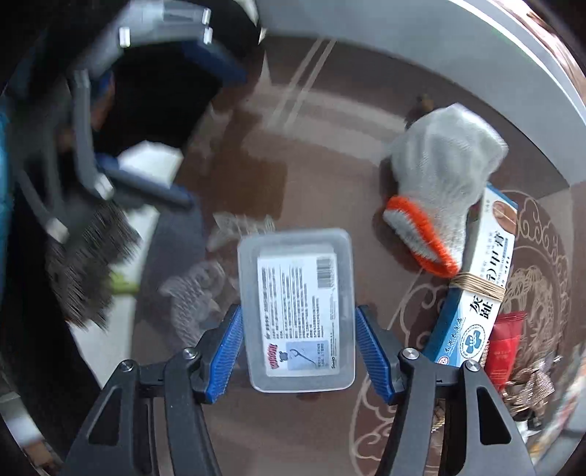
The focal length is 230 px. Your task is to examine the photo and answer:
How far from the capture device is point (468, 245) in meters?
0.117

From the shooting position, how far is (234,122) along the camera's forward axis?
152mm

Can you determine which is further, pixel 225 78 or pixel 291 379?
pixel 225 78

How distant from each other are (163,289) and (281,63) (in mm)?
220

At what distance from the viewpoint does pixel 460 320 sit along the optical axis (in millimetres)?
109

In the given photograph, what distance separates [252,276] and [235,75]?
150 mm

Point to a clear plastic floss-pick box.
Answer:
(299,308)

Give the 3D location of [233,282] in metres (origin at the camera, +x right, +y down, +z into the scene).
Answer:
(-0.042, 0.021, 0.144)

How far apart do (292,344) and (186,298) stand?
89 mm

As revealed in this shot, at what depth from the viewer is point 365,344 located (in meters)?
0.092

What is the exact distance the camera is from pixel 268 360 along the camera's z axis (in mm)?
103

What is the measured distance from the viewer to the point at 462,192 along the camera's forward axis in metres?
0.097

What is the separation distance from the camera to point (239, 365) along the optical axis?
141 mm

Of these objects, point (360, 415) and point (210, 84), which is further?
point (210, 84)

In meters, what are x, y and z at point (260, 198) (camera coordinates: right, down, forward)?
(-0.024, -0.036, 0.146)

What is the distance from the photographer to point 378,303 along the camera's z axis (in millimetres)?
138

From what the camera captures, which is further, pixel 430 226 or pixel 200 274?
pixel 200 274

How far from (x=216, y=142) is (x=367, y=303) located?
159mm
